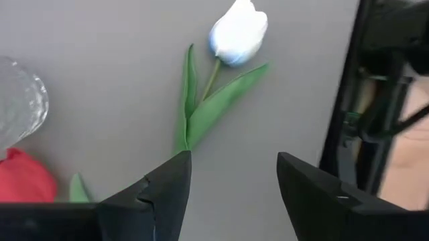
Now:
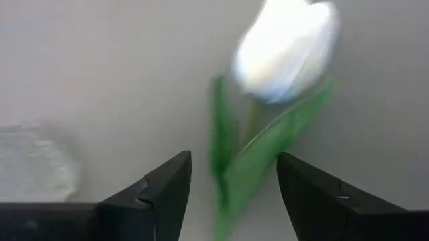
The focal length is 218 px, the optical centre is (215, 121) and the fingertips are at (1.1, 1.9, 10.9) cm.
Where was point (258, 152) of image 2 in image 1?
[218, 101]
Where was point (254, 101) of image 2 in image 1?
[219, 60]
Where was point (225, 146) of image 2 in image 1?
[191, 95]
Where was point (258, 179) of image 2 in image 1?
[213, 120]
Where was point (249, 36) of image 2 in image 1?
[221, 22]
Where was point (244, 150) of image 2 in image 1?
[208, 99]
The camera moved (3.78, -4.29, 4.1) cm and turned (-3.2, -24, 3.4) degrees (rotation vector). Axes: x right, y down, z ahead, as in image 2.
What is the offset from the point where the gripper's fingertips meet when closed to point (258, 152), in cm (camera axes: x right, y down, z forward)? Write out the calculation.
Same point in image 1: (218, 101)
Lens distortion: small
With the camera's turn undone = (218, 101) rotated by (3.2, 24, -3.4) degrees = (314, 83)
Parallax in y = 83 - 152 = -69 px
Pixels from centre = 83 - 121 = -38 px
Depth = (focal length * move down - pixels from centre * move ahead) / parallax = (218 * (-4.29) - (-38) * 4.1) / (-69) = (-935.22 - (-155.8)) / (-69) = -779.42 / (-69) = 11.3 cm
Right of the camera = (x - centre x) * depth / focal length = (258 - 215) * 11.3 / 218 = 2.2 cm
Down from the camera = (y - centre y) * depth / focal length = (152 - 121) * 11.3 / 218 = 1.6 cm
From the fingertips = (right, down, depth) - fingertips = (2.2, 1.6, 11.3) - (1.1, 1.9, 10.9) = (1.1, -0.3, 0.4) cm
Would closing now pinch that exact spot? yes
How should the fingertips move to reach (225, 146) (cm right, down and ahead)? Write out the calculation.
Same point in image 1: (191, 95)
Lens distortion: small
With the camera's turn undone = (191, 95) rotated by (3.2, 24, -3.4) degrees = (283, 80)
Parallax in y = 80 - 146 = -66 px
Pixels from centre = 80 - 121 = -41 px
Depth = (focal length * move down - pixels from centre * move ahead) / parallax = (218 * (-4.29) - (-41) * 4.1) / (-66) = (-935.22 - (-168.1)) / (-66) = -767.12 / (-66) = 11.6 cm
Right of the camera = (x - centre x) * depth / focal length = (225 - 215) * 11.6 / 218 = 0.5 cm
Down from the camera = (y - centre y) * depth / focal length = (146 - 121) * 11.6 / 218 = 1.3 cm
From the fingertips = (right, down, depth) - fingertips = (0.5, 1.3, 11.6) - (1.1, 1.9, 10.9) = (-0.6, -0.6, 0.7) cm
Would closing now pinch that exact spot? maybe
